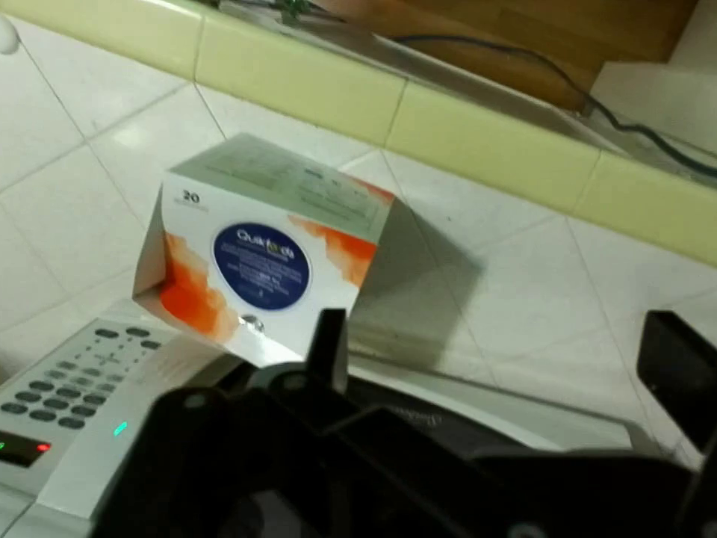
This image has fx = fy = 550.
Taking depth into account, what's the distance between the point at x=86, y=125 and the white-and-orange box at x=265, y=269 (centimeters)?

22.6

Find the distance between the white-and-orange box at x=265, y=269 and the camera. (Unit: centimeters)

35.0

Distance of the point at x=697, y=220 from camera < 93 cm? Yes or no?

Yes

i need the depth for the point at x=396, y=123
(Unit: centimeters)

41.4

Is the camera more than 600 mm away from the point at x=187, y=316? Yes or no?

No

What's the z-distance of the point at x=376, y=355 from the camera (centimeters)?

49.5

